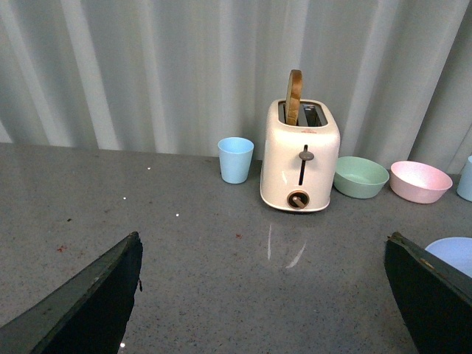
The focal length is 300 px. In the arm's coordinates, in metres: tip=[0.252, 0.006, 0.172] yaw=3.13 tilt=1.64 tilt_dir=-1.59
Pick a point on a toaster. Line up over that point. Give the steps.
Toaster: at (300, 151)
Where the gripper would land: below the image
Error right in the image: about 0.104 m
Error up in the image: about 0.376 m
Image right, in the arm's axes = (cos(yaw), sin(yaw)) = (cos(3.13), sin(3.13)) = (-1.000, 0.012)
Image up, in the arm's axes = (-sin(yaw), cos(yaw)) = (-0.012, -1.000)
Move = error right * image right + error up * image up = 0.104 * (-1.000, 0.012) + 0.376 * (-0.012, -1.000) = (-0.109, -0.375) m
Goal = tip + move = (0.252, 0.006) + (-0.109, -0.375) = (0.143, -0.369) m
Distance to move = sqrt((-0.109)^2 + (-0.375)^2) = 0.391 m
Lined up before the move (within 0.02 m)? 0.391 >= 0.02, so no
